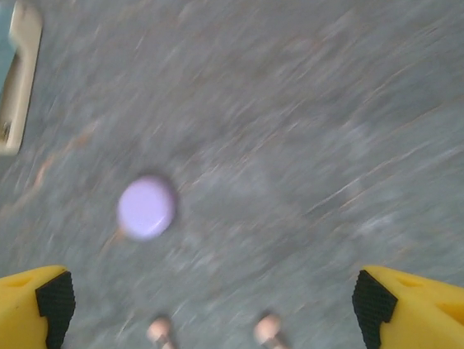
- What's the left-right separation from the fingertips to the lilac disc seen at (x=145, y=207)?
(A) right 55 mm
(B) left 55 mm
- (B) left 55 mm
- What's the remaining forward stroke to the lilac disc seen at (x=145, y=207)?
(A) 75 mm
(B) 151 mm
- (B) 151 mm
